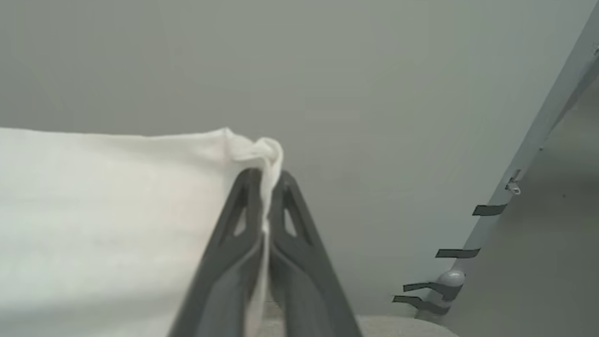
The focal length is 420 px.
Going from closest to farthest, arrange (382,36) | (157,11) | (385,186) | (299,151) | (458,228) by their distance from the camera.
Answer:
1. (157,11)
2. (382,36)
3. (299,151)
4. (385,186)
5. (458,228)

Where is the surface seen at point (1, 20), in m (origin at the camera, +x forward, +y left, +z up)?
(0.342, 0.272, 0.135)

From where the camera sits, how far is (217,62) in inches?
16.34

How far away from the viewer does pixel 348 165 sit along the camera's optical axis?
1.767 feet

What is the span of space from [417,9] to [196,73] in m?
0.23

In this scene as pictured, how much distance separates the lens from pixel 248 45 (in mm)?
410

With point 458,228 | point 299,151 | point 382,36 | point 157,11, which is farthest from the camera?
point 458,228

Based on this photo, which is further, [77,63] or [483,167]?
[483,167]

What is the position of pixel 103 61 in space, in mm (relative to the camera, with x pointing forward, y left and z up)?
(388, 193, 105)

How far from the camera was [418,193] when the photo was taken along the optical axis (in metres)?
0.60

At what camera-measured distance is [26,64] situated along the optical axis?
373mm

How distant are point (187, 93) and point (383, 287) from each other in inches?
18.66

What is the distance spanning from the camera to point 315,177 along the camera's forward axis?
1.776 feet

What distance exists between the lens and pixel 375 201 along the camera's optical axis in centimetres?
59.1

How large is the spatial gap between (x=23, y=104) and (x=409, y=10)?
40.4cm

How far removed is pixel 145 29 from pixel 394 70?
0.26m

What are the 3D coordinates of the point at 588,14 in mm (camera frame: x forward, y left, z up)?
(444, -293, 157)

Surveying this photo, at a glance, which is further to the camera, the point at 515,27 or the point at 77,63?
the point at 515,27

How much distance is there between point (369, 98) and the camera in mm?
481

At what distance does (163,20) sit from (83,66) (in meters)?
0.09

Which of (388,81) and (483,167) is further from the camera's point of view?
(483,167)

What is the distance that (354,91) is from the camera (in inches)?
18.55

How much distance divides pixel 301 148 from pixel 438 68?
17.6 centimetres
